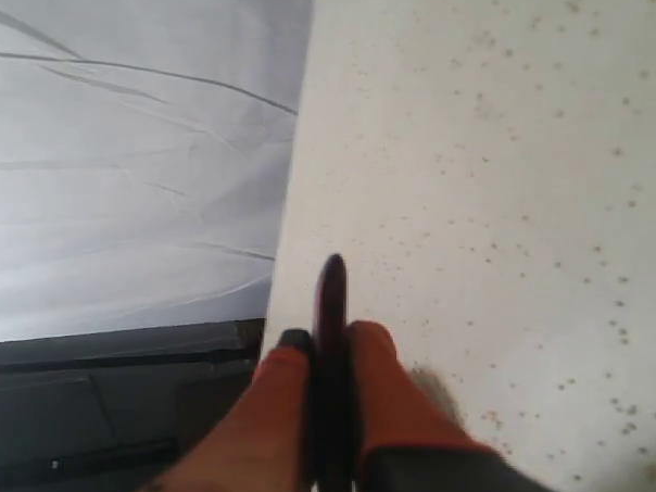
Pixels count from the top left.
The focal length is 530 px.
From the camera's viewpoint, is the spot at (217,120) closer in than the spot at (75,246)? Write 1 for yes and 0 for no. Answer: 1
Camera-to-spot at (169,353) range? No need to be exact. Answer: 1105 mm
Given 400 mm, is the spot at (272,214) nearer the camera than that? Write 1 for yes and 0 for no. Answer: 0
Work out how far the spot at (506,110) is from the camera's viewpoint. No need to be exact. Answer: 181 mm
I'd like to know the distance between the spot at (52,444) and the spot at (217,120). No need to be exact. Answer: 2150 mm
More than 1000 mm between the camera and the spot at (135,95)? Write 1 for yes and 0 for no. Answer: 0
How much distance lies between the spot at (272,214) and the spot at (506,110), point to point? No need to be exact. Answer: 655 mm
Find the depth of the spot at (52,444). No need to be exact. Answer: 2267 mm
